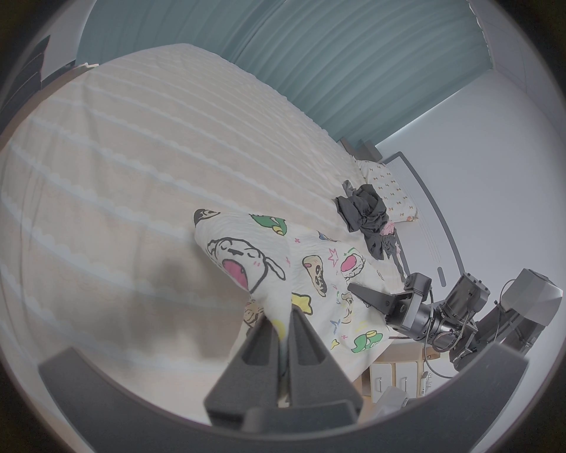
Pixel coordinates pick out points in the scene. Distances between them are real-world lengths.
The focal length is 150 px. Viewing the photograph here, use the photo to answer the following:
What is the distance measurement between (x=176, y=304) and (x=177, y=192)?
15.3 cm

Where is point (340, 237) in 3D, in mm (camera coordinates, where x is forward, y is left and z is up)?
(447, -179, -34)

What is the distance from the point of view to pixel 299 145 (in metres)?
0.569

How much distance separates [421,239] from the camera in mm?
966

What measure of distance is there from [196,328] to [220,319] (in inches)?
1.27

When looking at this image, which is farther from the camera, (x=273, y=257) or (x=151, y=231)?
(x=151, y=231)

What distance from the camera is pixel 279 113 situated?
2.021ft

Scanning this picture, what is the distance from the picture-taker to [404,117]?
117.0cm

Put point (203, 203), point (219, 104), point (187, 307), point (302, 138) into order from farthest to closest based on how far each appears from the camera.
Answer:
point (302, 138) > point (219, 104) > point (203, 203) > point (187, 307)

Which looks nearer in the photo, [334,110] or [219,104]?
[219,104]

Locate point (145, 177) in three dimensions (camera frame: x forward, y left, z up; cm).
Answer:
(16.9, 19.8, 7.1)

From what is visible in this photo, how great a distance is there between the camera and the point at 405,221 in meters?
1.104

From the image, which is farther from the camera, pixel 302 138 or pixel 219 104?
pixel 302 138

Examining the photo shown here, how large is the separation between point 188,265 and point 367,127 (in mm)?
2002

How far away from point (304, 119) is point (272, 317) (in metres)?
1.094

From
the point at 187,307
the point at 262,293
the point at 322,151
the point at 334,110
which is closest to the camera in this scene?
the point at 262,293

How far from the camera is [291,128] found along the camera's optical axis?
0.606m

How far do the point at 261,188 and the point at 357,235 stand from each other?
0.421 meters

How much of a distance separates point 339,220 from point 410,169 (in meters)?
1.348

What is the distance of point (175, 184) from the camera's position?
0.198 metres

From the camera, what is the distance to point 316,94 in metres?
1.044

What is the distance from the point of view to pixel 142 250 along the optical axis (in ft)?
0.447

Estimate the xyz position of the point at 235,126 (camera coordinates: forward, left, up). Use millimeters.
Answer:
(357, 124, 268)
